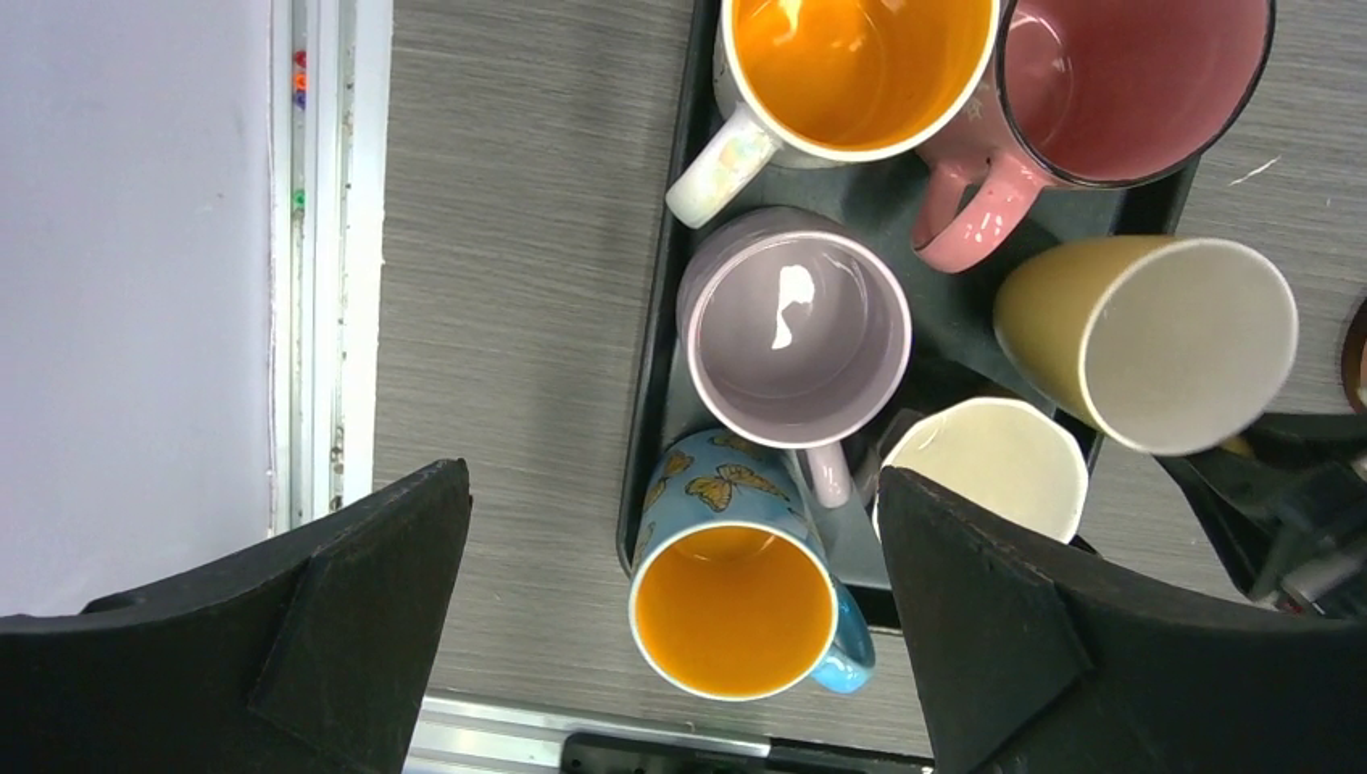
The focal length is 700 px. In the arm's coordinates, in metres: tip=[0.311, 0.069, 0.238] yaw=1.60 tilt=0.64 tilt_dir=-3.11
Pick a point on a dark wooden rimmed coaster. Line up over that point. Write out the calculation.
Dark wooden rimmed coaster: pixel (1354, 342)
Where the gripper would land: (679, 352)
Offset right in the picture ≈ 0.351 m
Offset up in the picture ≈ -0.007 m
Picture right, in the arm's axes = (cos(yaw), sin(yaw)) = (cos(1.60), sin(1.60)) = (-0.029, 1.000)
Picture up, in the arm's axes = (-sin(yaw), cos(yaw)) = (-1.000, -0.029)
Move = offset right * picture right + offset up * picture up = 0.351 * (-0.029, 1.000) + (-0.007) * (-1.000, -0.029) = (-0.003, 0.351) m
Goal = tip + move = (0.311, 0.069) + (-0.003, 0.351) = (0.308, 0.420) m
Distance to move = sqrt((-0.003)^2 + 0.351^2) = 0.351 m
Already lined up (within 0.02 m)? 0.351 >= 0.02, so no
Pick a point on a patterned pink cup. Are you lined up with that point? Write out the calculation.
Patterned pink cup: pixel (1117, 81)
Where the gripper would land: (679, 352)
Offset right in the picture ≈ 0.181 m
Offset up in the picture ≈ 0.111 m
Picture right, in the arm's axes = (cos(yaw), sin(yaw)) = (cos(1.60), sin(1.60)) = (-0.029, 1.000)
Picture up, in the arm's axes = (-sin(yaw), cos(yaw)) = (-1.000, -0.029)
Move = offset right * picture right + offset up * picture up = 0.181 * (-0.029, 1.000) + 0.111 * (-1.000, -0.029) = (-0.116, 0.178) m
Goal = tip + move = (0.311, 0.069) + (-0.116, 0.178) = (0.195, 0.247) m
Distance to move = sqrt((-0.116)^2 + 0.178^2) = 0.212 m
Lined up (within 0.02 m)? 0.212 >= 0.02, so no
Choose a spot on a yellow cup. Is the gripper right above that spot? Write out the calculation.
Yellow cup: pixel (1146, 323)
Where the gripper would land: (679, 352)
Offset right in the picture ≈ 0.189 m
Offset up in the picture ≈ 0.015 m
Picture right, in the arm's axes = (cos(yaw), sin(yaw)) = (cos(1.60), sin(1.60)) = (-0.029, 1.000)
Picture up, in the arm's axes = (-sin(yaw), cos(yaw)) = (-1.000, -0.029)
Move = offset right * picture right + offset up * picture up = 0.189 * (-0.029, 1.000) + 0.015 * (-1.000, -0.029) = (-0.020, 0.189) m
Goal = tip + move = (0.311, 0.069) + (-0.020, 0.189) = (0.291, 0.258) m
Distance to move = sqrt((-0.020)^2 + 0.189^2) = 0.190 m
Lined up (within 0.02 m)? 0.190 >= 0.02, so no
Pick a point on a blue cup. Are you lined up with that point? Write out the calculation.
Blue cup: pixel (747, 621)
Where the gripper would land: (679, 352)
Offset right in the picture ≈ 0.030 m
Offset up in the picture ≈ -0.122 m
Picture right, in the arm's axes = (cos(yaw), sin(yaw)) = (cos(1.60), sin(1.60)) = (-0.029, 1.000)
Picture up, in the arm's axes = (-sin(yaw), cos(yaw)) = (-1.000, -0.029)
Move = offset right * picture right + offset up * picture up = 0.030 * (-0.029, 1.000) + (-0.122) * (-1.000, -0.029) = (0.121, 0.034) m
Goal = tip + move = (0.311, 0.069) + (0.121, 0.034) = (0.432, 0.103) m
Distance to move = sqrt(0.121^2 + 0.034^2) = 0.126 m
Lined up (within 0.02 m)? 0.126 >= 0.02, so no
